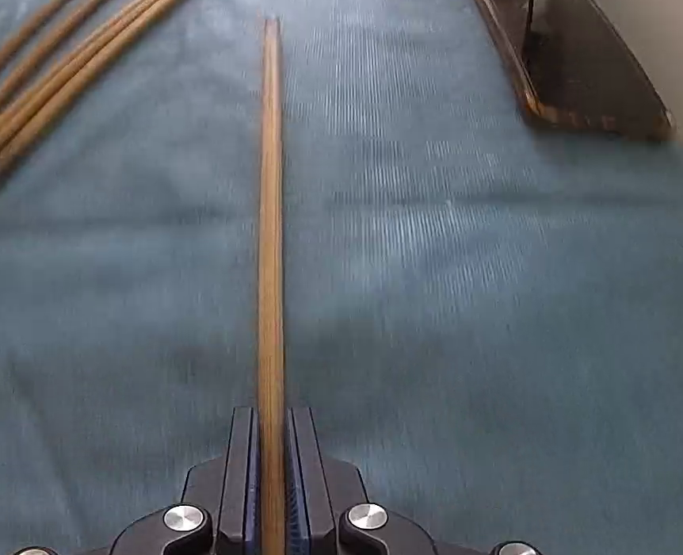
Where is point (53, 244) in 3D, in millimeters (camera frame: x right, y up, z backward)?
(-104, 13, -155)

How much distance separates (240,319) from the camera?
142mm

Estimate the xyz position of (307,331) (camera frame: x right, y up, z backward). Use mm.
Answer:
(-10, -16, -141)

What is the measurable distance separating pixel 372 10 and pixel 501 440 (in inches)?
8.22

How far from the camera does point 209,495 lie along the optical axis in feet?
0.27

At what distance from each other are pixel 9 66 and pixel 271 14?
15.6 cm

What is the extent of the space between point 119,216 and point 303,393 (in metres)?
0.09

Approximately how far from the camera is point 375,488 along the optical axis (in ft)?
0.39

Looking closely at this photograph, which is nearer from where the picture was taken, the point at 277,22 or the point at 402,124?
the point at 402,124

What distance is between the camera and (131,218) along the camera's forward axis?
0.528 ft

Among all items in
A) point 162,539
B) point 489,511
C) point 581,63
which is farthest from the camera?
point 581,63

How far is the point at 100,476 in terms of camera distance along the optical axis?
11.7 cm

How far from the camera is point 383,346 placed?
5.46 inches

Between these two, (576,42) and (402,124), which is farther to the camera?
(576,42)

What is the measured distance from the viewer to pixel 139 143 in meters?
0.18

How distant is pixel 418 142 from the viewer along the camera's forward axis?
0.18 metres

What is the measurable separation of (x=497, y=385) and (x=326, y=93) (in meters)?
0.13

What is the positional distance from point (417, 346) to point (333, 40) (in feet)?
0.50

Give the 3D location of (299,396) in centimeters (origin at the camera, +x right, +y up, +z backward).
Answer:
(-1.1, -3.3, -13.1)

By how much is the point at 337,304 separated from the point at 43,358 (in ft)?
0.31

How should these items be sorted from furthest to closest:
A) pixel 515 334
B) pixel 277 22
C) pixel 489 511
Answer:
pixel 277 22 > pixel 515 334 > pixel 489 511

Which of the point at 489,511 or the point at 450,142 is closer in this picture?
the point at 489,511

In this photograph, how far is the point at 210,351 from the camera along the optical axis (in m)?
0.14
